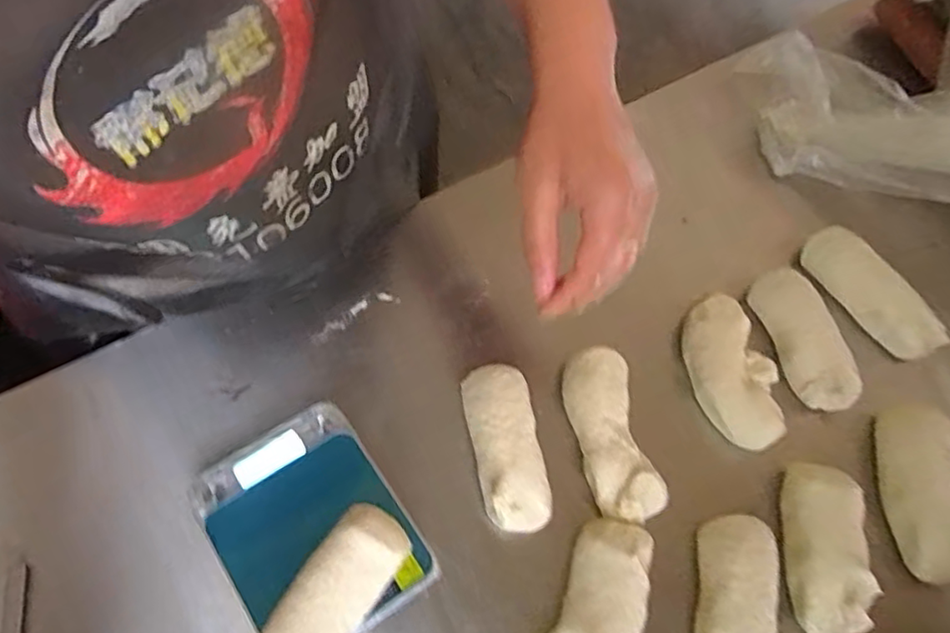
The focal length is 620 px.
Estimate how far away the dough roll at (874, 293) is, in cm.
46.4
